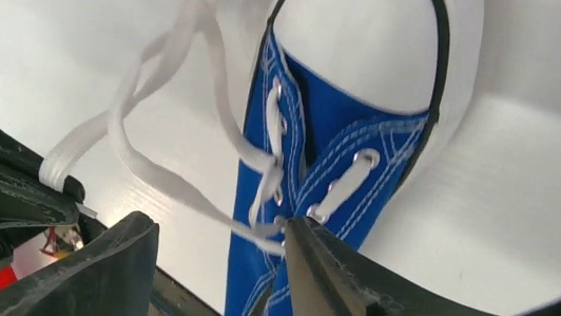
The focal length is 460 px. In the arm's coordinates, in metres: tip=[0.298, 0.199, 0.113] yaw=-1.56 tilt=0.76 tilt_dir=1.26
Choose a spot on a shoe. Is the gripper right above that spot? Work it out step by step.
Shoe: at (369, 53)
Where the gripper would land: (319, 141)
Gap right in the image ≈ 0.013 m
Gap up in the image ≈ 0.042 m
Image right, in the arm's axes = (cos(yaw), sin(yaw)) = (cos(-1.56), sin(-1.56)) = (0.011, -1.000)
Image up, in the arm's axes = (-sin(yaw), cos(yaw)) = (1.000, 0.011)
Move = gap right × image right + gap up × image up = 0.013 × (0.011, -1.000) + 0.042 × (1.000, 0.011) = (0.042, -0.013) m
New position = tip + move = (0.298, 0.199) + (0.042, -0.013) = (0.340, 0.186) m
Distance to move = √(0.042² + (-0.013)²) = 0.044 m
Lined up (within 0.02 m)? 0.044 ≥ 0.02, so no
